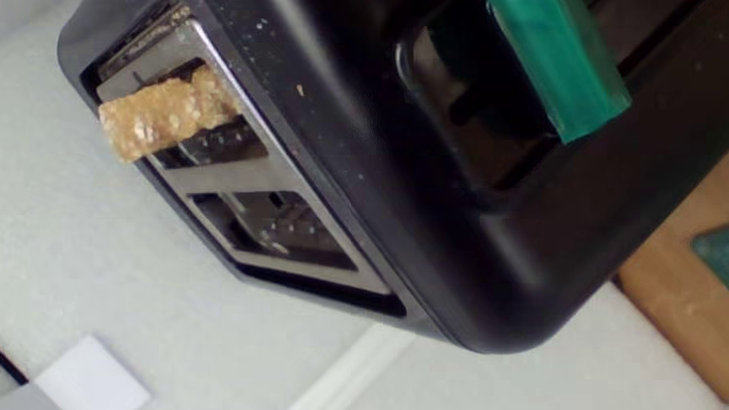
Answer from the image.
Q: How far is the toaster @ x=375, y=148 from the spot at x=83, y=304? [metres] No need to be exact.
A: I'd say 0.42 meters.
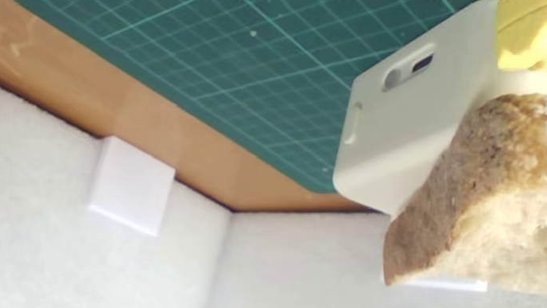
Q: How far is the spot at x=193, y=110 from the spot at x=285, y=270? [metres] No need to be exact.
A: I'd say 0.18 meters.
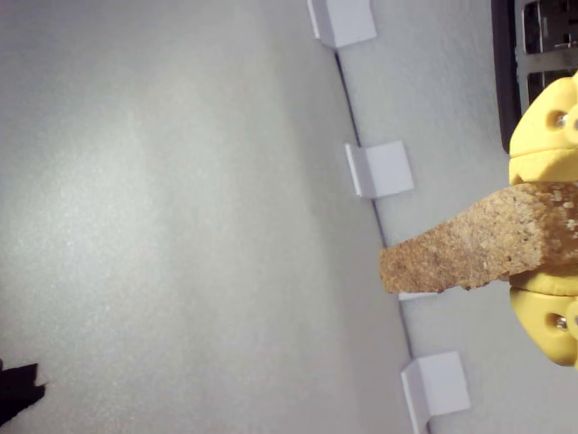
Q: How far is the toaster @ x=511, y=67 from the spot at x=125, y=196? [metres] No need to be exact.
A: I'd say 0.47 meters.
